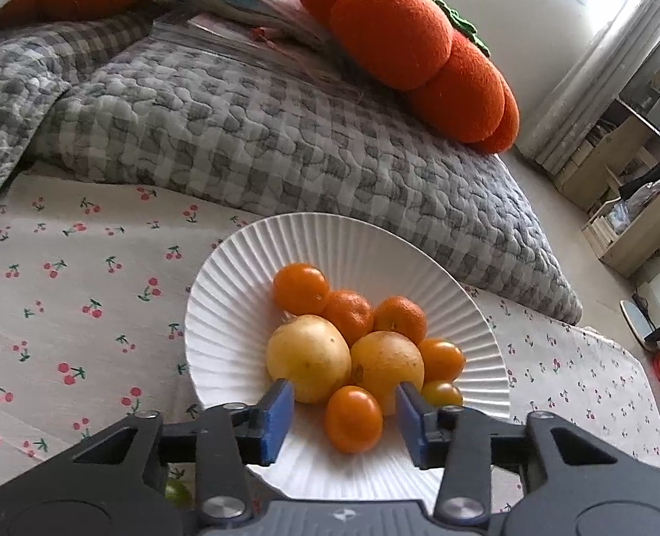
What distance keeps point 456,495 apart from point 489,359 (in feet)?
0.73

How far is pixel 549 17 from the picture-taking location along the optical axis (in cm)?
168.3

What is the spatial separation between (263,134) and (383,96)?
20.8cm

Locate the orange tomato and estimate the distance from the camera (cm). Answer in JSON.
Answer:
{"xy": [353, 418], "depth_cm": 19.3}

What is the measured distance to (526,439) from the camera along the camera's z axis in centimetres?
8.2

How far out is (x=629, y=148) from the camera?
1.80 metres

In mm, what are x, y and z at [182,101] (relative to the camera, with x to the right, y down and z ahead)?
(-117, -134, 288)

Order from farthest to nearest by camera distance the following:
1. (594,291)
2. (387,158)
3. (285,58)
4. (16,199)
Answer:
(594,291) → (285,58) → (387,158) → (16,199)

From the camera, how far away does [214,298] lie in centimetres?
21.6

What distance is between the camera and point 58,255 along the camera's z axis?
0.744ft

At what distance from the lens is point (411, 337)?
0.25 meters

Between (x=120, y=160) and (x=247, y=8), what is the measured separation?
284mm

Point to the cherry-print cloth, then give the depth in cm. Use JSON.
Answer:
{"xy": [57, 316], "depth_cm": 20.3}

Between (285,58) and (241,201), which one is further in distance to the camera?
(285,58)

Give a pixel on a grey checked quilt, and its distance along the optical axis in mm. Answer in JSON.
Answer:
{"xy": [248, 143], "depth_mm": 302}

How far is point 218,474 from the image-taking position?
68 mm

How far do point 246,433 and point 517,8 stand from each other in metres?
2.41

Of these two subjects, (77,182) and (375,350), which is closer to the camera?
(375,350)

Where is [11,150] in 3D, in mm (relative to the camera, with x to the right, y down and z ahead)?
(-232, -91, 218)

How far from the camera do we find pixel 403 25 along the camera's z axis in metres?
0.34
